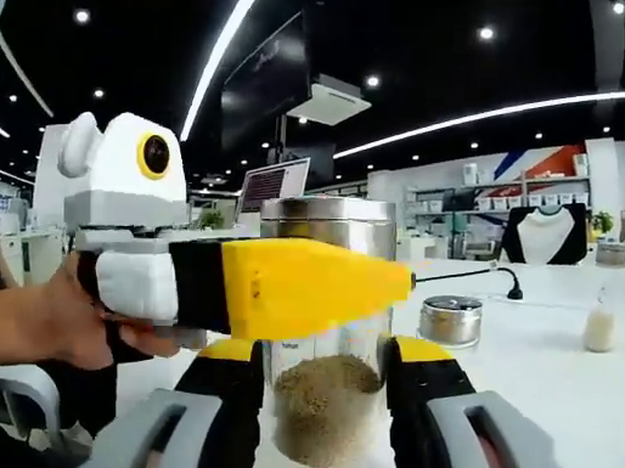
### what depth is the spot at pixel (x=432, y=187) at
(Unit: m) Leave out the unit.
4.94

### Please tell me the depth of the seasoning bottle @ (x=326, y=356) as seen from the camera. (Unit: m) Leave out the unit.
0.08

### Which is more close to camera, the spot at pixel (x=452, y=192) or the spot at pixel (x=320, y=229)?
spot at pixel (x=320, y=229)

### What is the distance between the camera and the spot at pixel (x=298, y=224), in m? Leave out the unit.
0.08

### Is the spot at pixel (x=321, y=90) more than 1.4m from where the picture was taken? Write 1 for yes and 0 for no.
1

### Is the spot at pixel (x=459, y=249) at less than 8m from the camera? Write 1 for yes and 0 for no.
1

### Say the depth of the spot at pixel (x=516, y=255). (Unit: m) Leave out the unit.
0.89

